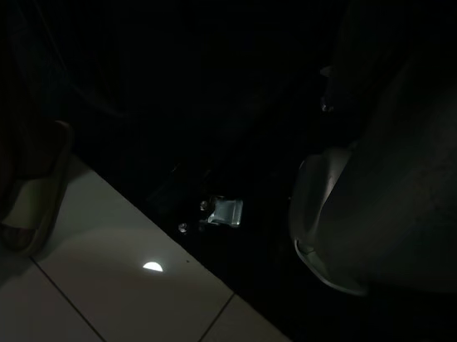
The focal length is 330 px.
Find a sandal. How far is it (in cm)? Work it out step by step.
Location: (31, 214)
Edge pixels: (10, 250), (72, 131)
Size in the image = √((72 - 10)² + (250 - 131)²) = 134 px
Physical size ≈ 23.7 cm
Depth = focal length × physical size / size in the image = 330 × 23.7 / 134 = 58.4 cm
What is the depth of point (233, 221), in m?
0.515
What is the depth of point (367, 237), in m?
0.226
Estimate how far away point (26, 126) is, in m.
0.532
